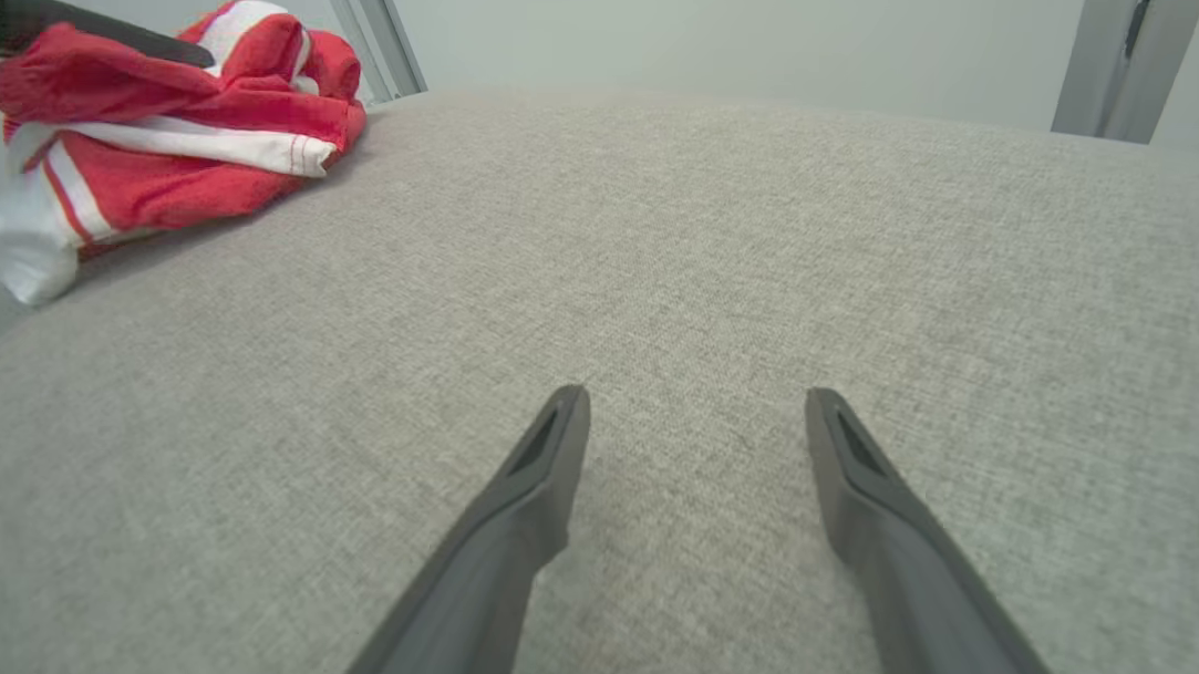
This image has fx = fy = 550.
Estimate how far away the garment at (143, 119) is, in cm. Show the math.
Physical size: about 8.2 cm
Opposite edges: (107, 37), (190, 225)
Apparent size = sqrt((190 - 107)^2 + (225 - 37)^2) = 206 px
Depth = focal length * physical size / apparent size = 550 * 8.2 / 206 = 21.9 cm
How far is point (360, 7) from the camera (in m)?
0.864
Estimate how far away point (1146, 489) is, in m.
0.092
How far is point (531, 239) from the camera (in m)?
0.189
